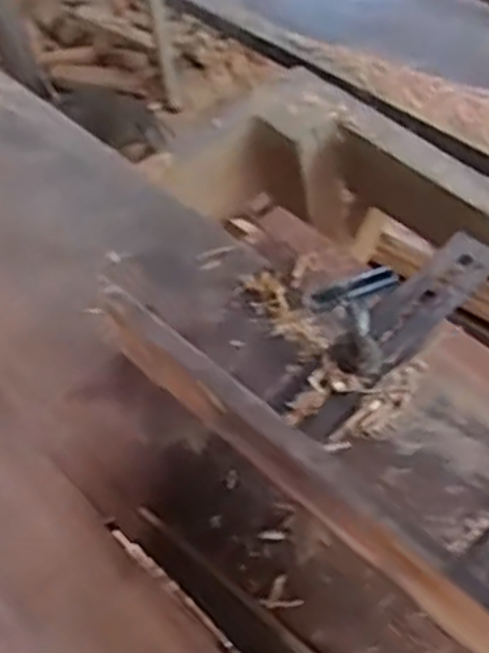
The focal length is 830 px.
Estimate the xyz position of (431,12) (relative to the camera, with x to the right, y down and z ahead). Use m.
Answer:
(0.317, -0.525, 1.408)

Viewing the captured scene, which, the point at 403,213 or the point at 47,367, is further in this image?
the point at 403,213

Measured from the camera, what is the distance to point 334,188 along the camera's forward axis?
4.099 ft

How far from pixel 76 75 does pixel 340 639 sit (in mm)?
2338

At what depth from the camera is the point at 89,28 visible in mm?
2715

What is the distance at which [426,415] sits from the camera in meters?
0.773

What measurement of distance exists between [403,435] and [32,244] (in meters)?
0.501

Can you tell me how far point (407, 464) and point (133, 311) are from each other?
291 millimetres

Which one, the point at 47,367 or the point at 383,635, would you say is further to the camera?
the point at 47,367

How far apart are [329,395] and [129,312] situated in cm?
20.4

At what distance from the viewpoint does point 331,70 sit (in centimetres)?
133.5

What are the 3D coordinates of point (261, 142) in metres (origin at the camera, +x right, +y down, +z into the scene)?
(0.026, -0.257, 1.188)

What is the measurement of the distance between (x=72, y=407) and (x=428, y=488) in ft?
1.192

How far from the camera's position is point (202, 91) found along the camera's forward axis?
2.624m

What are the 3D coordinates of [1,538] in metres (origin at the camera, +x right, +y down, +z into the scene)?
(-0.219, 0.193, 0.761)

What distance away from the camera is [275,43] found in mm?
1389

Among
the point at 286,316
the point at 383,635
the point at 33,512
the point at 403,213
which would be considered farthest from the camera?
the point at 403,213

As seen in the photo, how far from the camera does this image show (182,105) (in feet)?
8.284

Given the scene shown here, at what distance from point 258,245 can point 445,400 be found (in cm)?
28.7

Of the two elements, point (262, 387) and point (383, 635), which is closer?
point (383, 635)

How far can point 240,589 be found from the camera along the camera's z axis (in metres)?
0.687

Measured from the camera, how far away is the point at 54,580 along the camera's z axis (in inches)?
28.66

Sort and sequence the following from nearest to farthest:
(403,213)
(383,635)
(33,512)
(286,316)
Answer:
(383,635)
(33,512)
(286,316)
(403,213)
